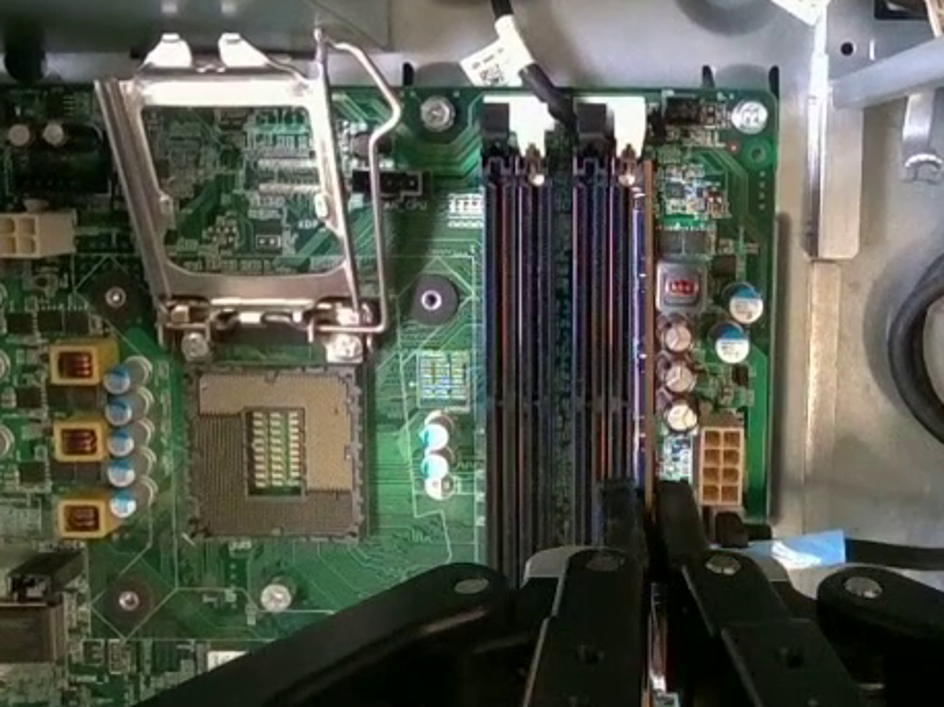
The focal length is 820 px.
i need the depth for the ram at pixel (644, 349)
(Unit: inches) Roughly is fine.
Estimated at 7 in.
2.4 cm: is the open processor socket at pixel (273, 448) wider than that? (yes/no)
yes
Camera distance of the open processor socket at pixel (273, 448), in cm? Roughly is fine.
About 19 cm from the camera.
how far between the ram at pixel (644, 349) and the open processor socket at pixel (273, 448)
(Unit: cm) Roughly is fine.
Somewhere around 9 cm.
